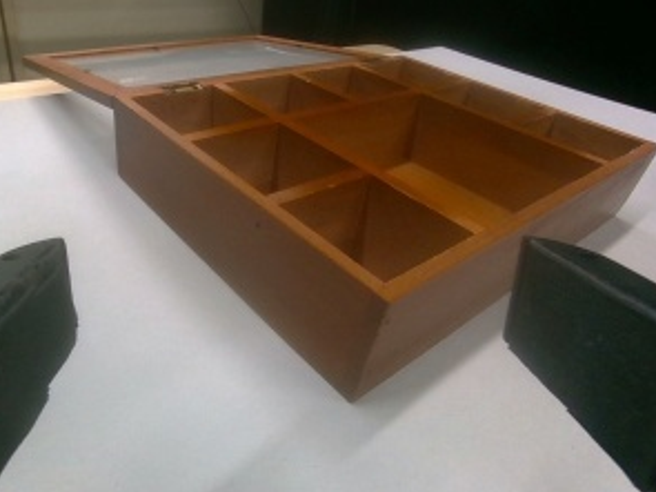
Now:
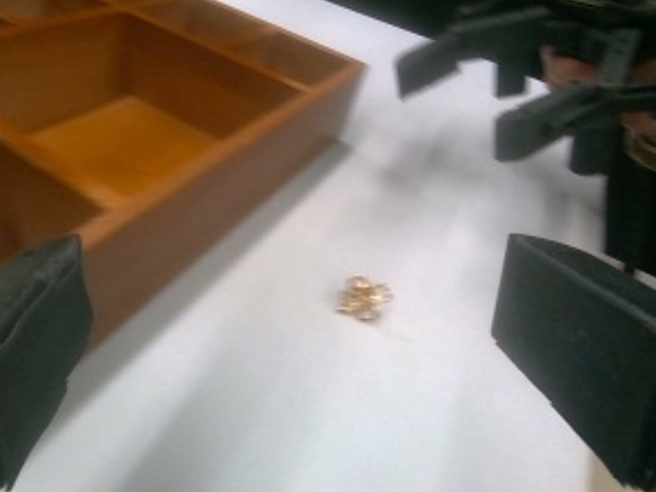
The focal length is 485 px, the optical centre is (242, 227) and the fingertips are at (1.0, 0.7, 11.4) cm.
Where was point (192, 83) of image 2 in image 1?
[478, 153]
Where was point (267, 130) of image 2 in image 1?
[580, 191]
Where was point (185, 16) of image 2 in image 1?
[463, 99]
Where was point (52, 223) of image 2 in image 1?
[402, 244]
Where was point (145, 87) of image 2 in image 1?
[427, 155]
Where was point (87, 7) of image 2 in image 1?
[394, 89]
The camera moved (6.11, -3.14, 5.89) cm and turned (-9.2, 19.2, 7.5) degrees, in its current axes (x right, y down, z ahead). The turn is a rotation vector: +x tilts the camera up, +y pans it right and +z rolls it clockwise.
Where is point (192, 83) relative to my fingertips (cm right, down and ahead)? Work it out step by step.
Match in image 1: (478, 153)
Lens distortion: small
Without the rotation = (478, 153) rotated by (9.2, -19.2, -7.5) degrees = (289, 62)
Parallax in x = 289 - 192 = 97 px
Pixels from centre = 289 - 242 = 47 px
Depth = (focal length * move right - pixels from centre * move ahead) / parallax = (485 * 6.11 - 47 * 5.89) / 97 = (2963.35 - 276.83) / 97 = 2686.52 / 97 = 27.7 cm
Right of the camera = (x - centre x) * depth / focal length = (192 - 242) * 27.7 / 485 = -2.9 cm
Down from the camera = (y - centre y) * depth / focal length = (83 - 227) * 27.7 / 485 = -8.2 cm
From the fingertips = (right, down, depth) - fingertips = (-2.9, -8.2, 27.7) - (1.0, 0.7, 11.4) = (-3.9, -8.9, 16.3) cm
Would the fingertips close on that exact spot? no
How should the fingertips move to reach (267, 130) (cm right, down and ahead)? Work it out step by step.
Match in image 1: (580, 191)
Lens distortion: small
Without the rotation = (580, 191) rotated by (9.2, -19.2, -7.5) degrees = (373, 93)
Parallax in x = 373 - 267 = 106 px
Pixels from centre = 373 - 242 = 131 px
Depth = (focal length * move right - pixels from centre * move ahead) / parallax = (485 * 6.11 - 131 * 5.89) / 106 = (2963.35 - 771.59) / 106 = 2191.76 / 106 = 20.7 cm
Right of the camera = (x - centre x) * depth / focal length = (267 - 242) * 20.7 / 485 = 1.1 cm
Down from the camera = (y - centre y) * depth / focal length = (130 - 227) * 20.7 / 485 = -4.1 cm
From the fingertips = (right, down, depth) - fingertips = (1.1, -4.1, 20.7) - (1.0, 0.7, 11.4) = (0.1, -4.8, 9.3) cm
Would the fingertips close on that exact spot? no
